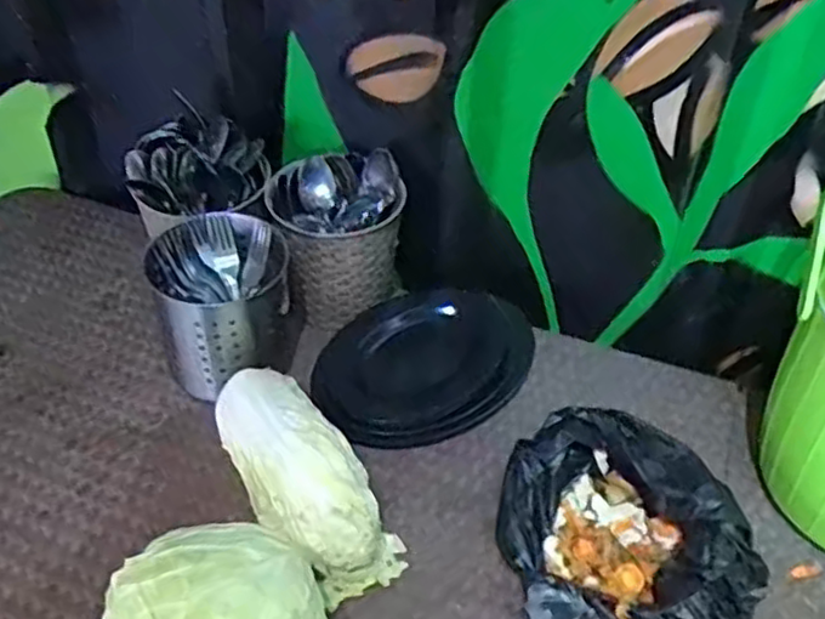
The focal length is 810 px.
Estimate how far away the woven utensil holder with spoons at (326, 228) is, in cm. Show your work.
Edge pixels: (335, 154), (335, 330)
True span ≈ 18.0 cm
Span in pixels = 330 - 154 = 176 px
Depth = focal length × true span / span in pixels = 810 × 18.0 / 176 = 82.8 cm
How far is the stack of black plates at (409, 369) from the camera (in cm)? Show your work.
Edge pixels: (323, 414), (526, 318)
True span ≈ 22.2 cm
Span in pixels = √((526 - 323)² + (414 - 318)²) = 225 px
Depth = focal length × true span / span in pixels = 810 × 22.2 / 225 = 79.9 cm
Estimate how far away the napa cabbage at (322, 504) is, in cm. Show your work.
Edge pixels: (246, 369), (361, 595)
True span ≈ 20.9 cm
Span in pixels = √((361 - 246)² + (595 - 369)²) = 254 px
Depth = focal length × true span / span in pixels = 810 × 20.9 / 254 = 66.6 cm
